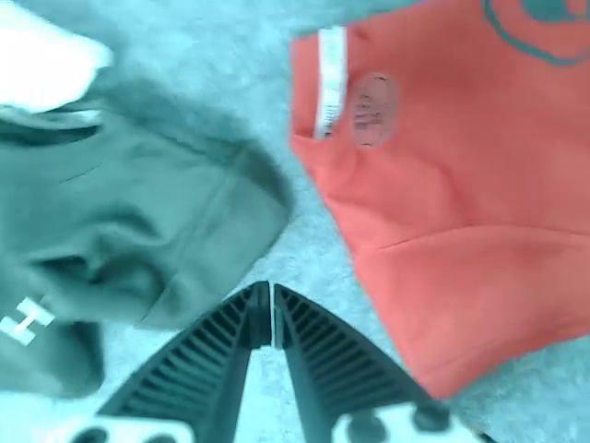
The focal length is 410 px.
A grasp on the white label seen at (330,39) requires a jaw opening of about 14 millimetres.
